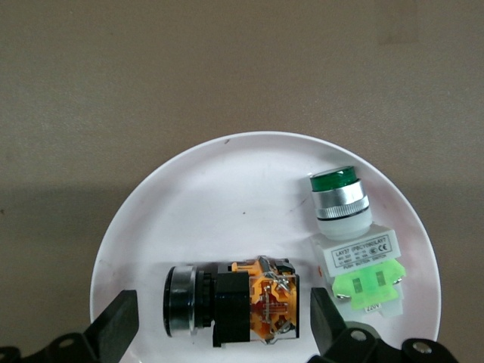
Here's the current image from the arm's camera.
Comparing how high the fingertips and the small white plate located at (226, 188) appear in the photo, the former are lower.
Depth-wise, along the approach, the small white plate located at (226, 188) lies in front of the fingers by 0.7 centimetres.
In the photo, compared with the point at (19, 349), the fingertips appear higher.
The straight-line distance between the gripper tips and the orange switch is 2.4 centimetres.
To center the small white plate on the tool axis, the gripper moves 0.0 centimetres right and 6.0 centimetres up.
